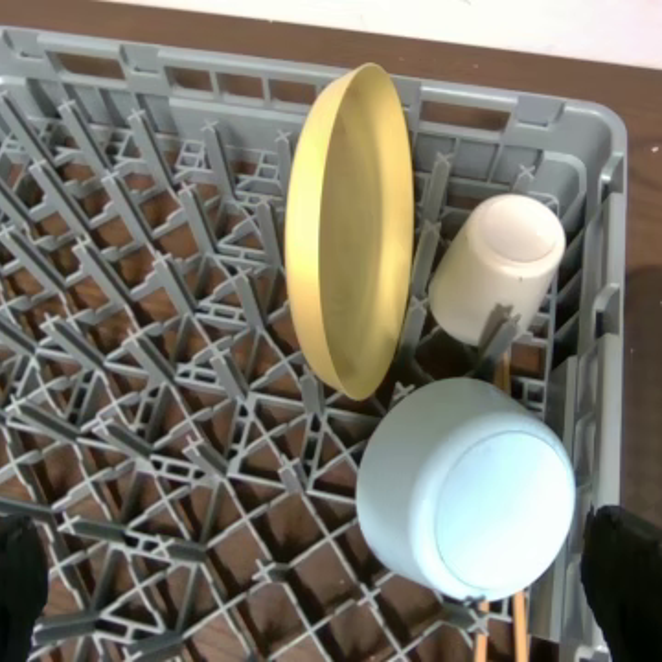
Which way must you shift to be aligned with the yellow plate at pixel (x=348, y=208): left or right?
right

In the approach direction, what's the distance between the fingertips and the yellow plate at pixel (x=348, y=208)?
0.298 m

